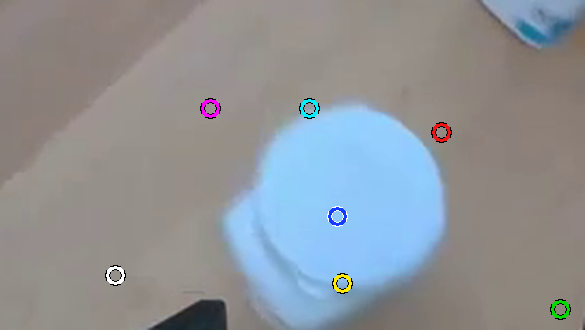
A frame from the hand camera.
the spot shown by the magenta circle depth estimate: 0.237 m
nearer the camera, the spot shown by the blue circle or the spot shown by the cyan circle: The spot shown by the blue circle
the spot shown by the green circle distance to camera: 0.222 m
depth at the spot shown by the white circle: 0.218 m
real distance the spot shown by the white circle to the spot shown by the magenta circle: 0.062 m
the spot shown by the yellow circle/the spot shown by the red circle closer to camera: The spot shown by the yellow circle
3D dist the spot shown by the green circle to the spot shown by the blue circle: 0.118 m
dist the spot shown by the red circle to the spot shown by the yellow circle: 0.113 m
